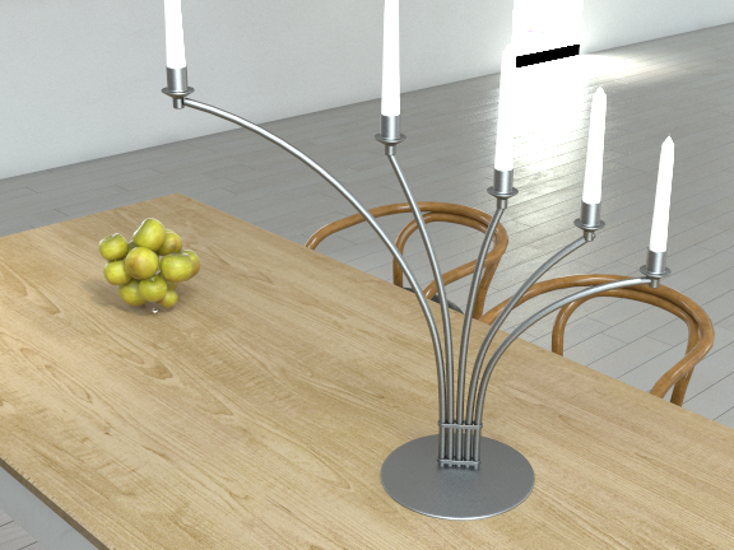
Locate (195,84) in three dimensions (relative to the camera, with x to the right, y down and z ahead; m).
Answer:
(-0.98, -1.10, 6.57)

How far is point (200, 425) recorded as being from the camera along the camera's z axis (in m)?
2.10

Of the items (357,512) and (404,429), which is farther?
(404,429)

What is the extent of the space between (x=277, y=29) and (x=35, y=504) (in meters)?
5.15

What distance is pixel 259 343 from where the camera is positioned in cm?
241

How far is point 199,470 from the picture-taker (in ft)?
6.44

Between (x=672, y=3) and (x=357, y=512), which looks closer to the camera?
(x=357, y=512)

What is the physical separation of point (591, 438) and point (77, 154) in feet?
15.4

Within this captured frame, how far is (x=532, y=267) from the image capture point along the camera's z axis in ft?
15.9

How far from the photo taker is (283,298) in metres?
2.62

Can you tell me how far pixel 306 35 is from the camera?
7.01m

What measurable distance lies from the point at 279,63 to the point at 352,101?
0.68m

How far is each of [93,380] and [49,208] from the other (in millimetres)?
3465

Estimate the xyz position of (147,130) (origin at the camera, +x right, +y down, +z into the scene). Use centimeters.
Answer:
(-123, -82, 645)

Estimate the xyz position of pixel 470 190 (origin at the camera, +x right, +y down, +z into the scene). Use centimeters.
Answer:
(54, -44, 582)

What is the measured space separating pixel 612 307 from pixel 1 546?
2.46 m

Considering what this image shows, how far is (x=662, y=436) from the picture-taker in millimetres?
2052

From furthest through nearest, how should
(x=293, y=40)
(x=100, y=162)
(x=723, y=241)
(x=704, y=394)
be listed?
(x=293, y=40)
(x=100, y=162)
(x=723, y=241)
(x=704, y=394)

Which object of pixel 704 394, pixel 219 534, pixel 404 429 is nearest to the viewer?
pixel 219 534

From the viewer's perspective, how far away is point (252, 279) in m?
2.72

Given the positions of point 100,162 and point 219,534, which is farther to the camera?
point 100,162

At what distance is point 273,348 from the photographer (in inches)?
94.0

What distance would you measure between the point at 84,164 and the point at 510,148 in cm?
482
